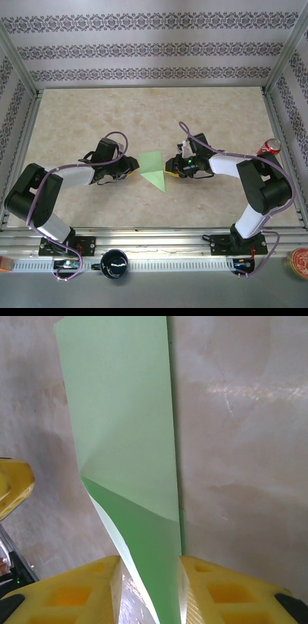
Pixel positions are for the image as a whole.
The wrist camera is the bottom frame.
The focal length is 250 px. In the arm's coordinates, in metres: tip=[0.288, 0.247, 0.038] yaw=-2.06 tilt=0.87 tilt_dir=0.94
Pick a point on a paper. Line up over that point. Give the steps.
Paper: at (122, 412)
Spot straight below the gripper: (198, 539)
Gap right in the picture ≈ -0.051 m
Gap up in the picture ≈ 0.051 m
Picture right, in the arm's axes = (cos(yaw), sin(yaw)) = (cos(-2.06), sin(-2.06)) = (-0.470, -0.883)
Picture up, in the arm's axes = (-sin(yaw), cos(yaw)) = (0.883, -0.470)
Move = gap right × picture right + gap up × picture up = -0.051 × (-0.470, -0.883) + 0.051 × (0.883, -0.470) = (0.069, 0.021) m
Goal = tip + move = (0.288, 0.247) + (0.069, 0.021) = (0.357, 0.268) m
Length of the move = √(0.069² + 0.021²) = 0.072 m
Lined up before moving (within 0.02 m)? 0.072 ≥ 0.02, so no
